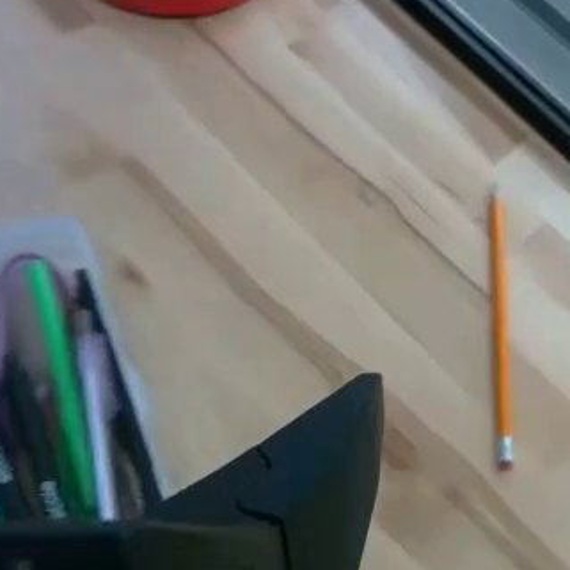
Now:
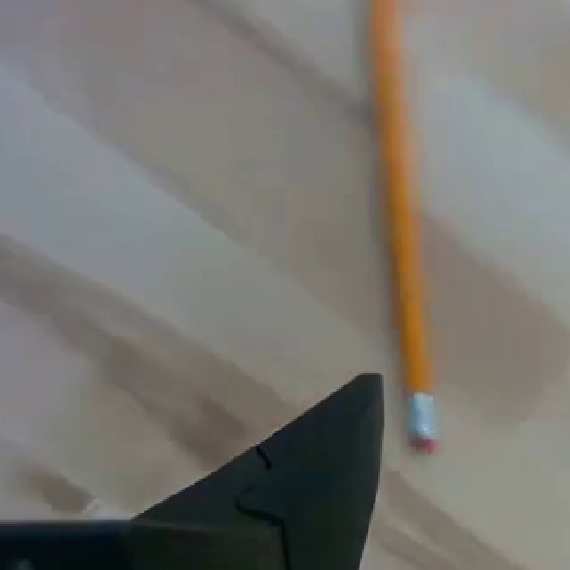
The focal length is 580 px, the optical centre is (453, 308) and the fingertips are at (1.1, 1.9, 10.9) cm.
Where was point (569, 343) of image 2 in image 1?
out of view
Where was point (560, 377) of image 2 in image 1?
out of view
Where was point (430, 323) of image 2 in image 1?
[513, 399]
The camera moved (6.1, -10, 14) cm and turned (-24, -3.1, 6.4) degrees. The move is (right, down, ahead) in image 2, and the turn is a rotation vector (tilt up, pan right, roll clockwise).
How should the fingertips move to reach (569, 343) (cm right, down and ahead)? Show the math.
In image 1: out of view, so can't triangulate
Depth ≈ 20.1 cm
Right of the camera = (x - centre x) · depth / focal length = (569 - 453) · 20.1 / 580 = 4.0 cm
Down from the camera = (y - centre y) · depth / focal length = (343 - 308) · 20.1 / 580 = 1.2 cm
From the fingertips = (right, down, depth) - fingertips = (4.0, 1.2, 20.1) - (1.1, 1.9, 10.9) = (2.9, -0.7, 9.2) cm
Between the fingers? no
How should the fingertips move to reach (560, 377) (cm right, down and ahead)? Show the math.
In image 1: out of view, so can't triangulate
Depth ≈ 20.1 cm
Right of the camera = (x - centre x) · depth / focal length = (560 - 453) · 20.1 / 580 = 3.7 cm
Down from the camera = (y - centre y) · depth / focal length = (377 - 308) · 20.1 / 580 = 2.4 cm
From the fingertips = (right, down, depth) - fingertips = (3.7, 2.4, 20.1) - (1.1, 1.9, 10.9) = (2.6, 0.5, 9.2) cm
Between the fingers? no
